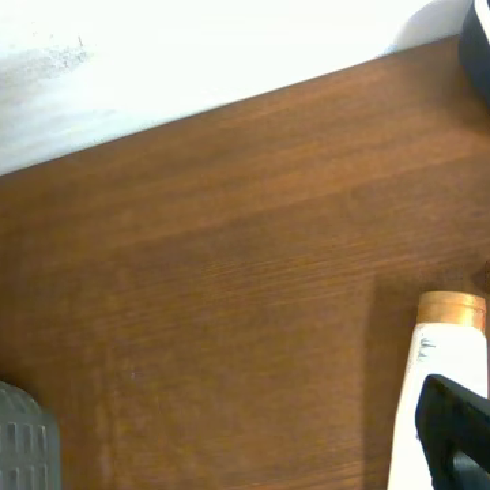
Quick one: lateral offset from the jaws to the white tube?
18.6 cm right, more or less.
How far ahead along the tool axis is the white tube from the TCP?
Roughly 19.5 cm ahead of the tips.
